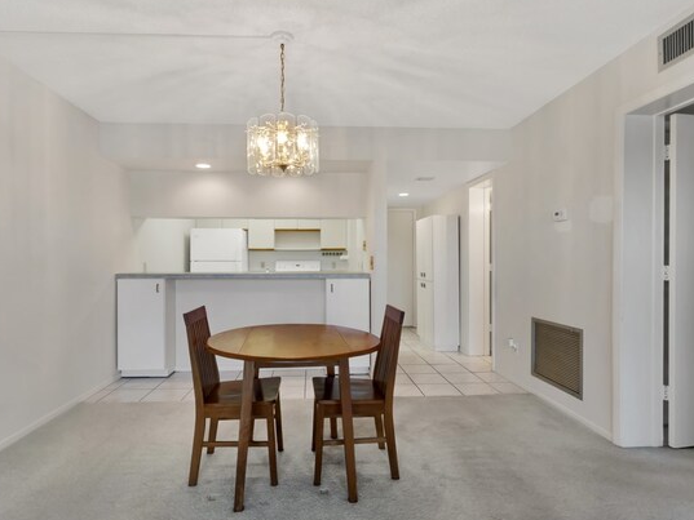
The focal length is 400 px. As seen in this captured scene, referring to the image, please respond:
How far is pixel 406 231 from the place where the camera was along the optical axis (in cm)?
694

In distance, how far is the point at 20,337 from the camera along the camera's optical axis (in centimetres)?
258

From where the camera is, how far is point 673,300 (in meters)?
2.47

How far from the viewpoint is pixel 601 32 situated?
2.27 metres

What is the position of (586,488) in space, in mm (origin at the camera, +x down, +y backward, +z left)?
(1169, -2098, -1220)

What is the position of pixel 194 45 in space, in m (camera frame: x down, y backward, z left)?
(-1.25, -2.32, 0.89)

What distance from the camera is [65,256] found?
3.06 metres

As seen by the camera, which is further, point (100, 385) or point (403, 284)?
point (403, 284)

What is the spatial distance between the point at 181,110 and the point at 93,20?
48.6 inches

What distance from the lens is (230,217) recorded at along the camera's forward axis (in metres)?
4.36

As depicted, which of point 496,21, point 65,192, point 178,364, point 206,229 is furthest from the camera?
point 206,229

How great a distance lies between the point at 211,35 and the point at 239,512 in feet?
8.07

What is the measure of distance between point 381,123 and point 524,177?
1354 mm

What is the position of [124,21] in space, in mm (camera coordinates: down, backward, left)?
(-1256, -2076, 1168)

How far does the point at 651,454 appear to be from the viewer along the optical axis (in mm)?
2447

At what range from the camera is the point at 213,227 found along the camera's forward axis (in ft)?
20.2

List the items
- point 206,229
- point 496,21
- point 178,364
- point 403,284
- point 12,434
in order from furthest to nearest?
point 403,284
point 206,229
point 178,364
point 12,434
point 496,21

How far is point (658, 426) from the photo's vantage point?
2.55 m

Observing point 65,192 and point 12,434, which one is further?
point 65,192

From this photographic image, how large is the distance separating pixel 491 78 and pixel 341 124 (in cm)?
136

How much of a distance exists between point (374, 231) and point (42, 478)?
2918 mm

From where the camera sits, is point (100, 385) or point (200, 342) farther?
point (100, 385)

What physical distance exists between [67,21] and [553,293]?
3608 millimetres
